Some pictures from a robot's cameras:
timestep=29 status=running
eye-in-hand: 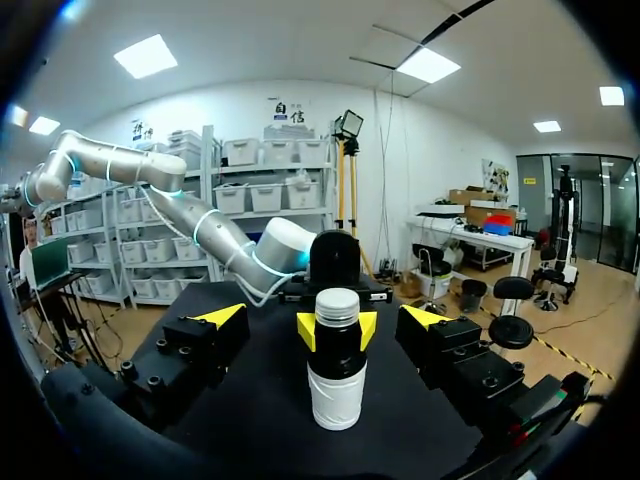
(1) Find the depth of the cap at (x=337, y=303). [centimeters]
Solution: 17.7 cm.
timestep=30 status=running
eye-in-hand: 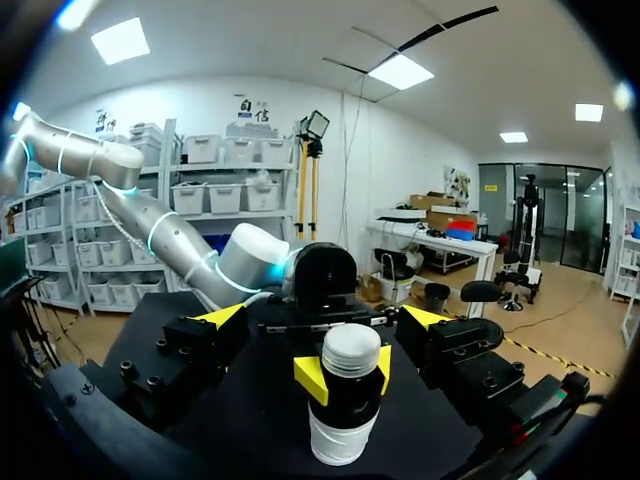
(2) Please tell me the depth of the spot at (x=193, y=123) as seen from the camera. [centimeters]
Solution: 161.7 cm.
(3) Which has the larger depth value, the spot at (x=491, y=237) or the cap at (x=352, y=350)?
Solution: The spot at (x=491, y=237).
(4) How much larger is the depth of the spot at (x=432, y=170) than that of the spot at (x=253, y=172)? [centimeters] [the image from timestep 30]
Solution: 131.6 cm.
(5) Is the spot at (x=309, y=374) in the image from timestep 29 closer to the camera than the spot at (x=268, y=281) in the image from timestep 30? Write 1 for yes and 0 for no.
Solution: 1
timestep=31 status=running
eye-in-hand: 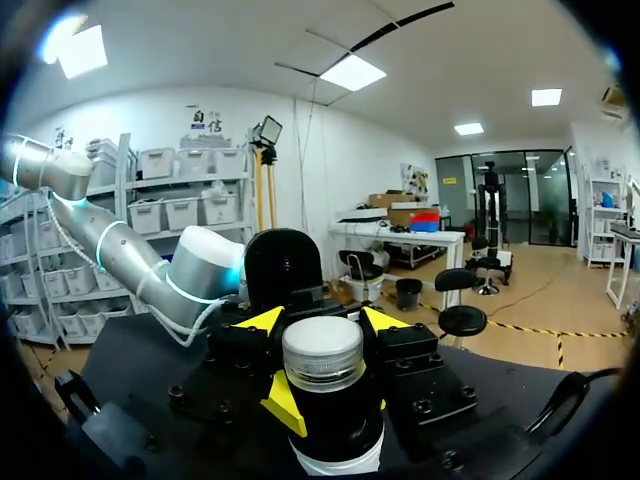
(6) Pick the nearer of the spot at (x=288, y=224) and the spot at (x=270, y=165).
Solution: The spot at (x=270, y=165).
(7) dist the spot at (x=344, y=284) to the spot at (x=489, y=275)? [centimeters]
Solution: 201.7 cm.
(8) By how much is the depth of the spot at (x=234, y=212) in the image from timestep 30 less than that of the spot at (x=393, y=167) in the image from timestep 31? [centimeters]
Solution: 188.3 cm.
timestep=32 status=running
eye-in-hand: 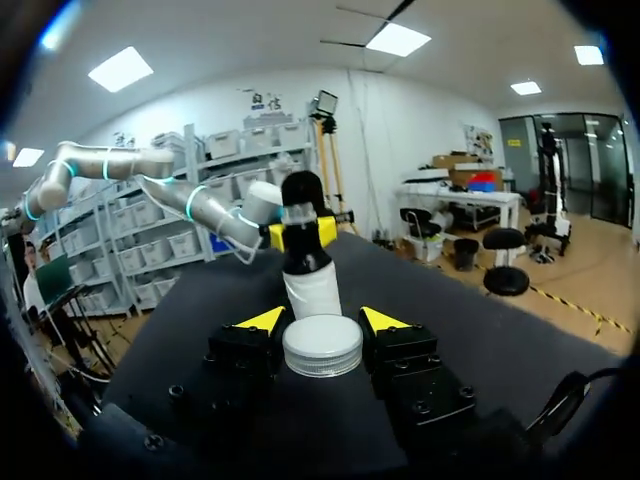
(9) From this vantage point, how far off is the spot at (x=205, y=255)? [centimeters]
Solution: 173.1 cm.
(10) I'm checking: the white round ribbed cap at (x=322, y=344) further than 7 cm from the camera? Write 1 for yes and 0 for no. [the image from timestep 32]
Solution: 1
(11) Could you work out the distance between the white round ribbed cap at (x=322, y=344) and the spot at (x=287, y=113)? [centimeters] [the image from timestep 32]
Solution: 250.5 cm.
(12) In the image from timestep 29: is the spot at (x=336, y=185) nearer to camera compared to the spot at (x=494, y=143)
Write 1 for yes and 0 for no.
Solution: 1
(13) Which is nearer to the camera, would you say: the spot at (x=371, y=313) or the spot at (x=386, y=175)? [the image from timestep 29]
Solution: The spot at (x=371, y=313).
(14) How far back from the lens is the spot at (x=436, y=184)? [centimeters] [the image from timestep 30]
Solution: 323.0 cm.
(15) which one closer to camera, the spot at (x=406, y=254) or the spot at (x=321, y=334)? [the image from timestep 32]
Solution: The spot at (x=321, y=334).
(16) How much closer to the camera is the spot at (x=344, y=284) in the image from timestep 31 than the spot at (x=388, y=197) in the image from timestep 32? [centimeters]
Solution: 44.4 cm.
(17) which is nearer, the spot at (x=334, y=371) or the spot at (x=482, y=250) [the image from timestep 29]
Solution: The spot at (x=334, y=371).
